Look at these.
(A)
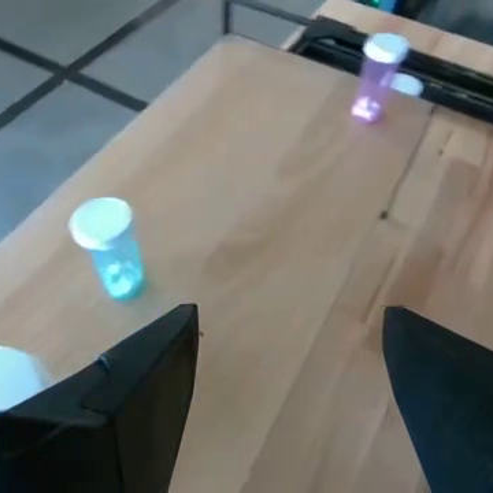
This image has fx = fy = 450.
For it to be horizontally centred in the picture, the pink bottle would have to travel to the left.
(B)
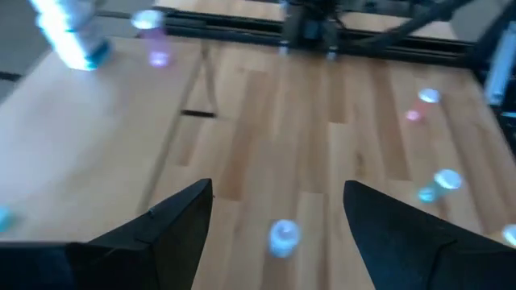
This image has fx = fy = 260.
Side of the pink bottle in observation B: right.
